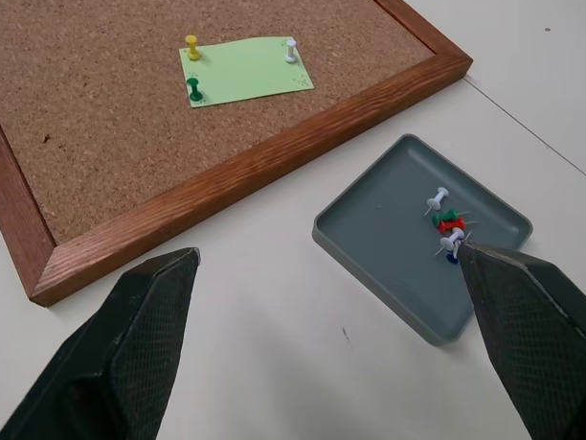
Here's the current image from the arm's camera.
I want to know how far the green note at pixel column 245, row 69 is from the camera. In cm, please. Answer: 23.7
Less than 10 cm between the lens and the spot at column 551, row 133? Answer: no
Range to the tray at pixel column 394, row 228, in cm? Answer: 20.9
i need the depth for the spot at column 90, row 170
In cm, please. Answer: 19.7
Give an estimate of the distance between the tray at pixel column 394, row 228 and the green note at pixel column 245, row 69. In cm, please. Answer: 13.5
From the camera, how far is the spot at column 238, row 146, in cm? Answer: 21.2
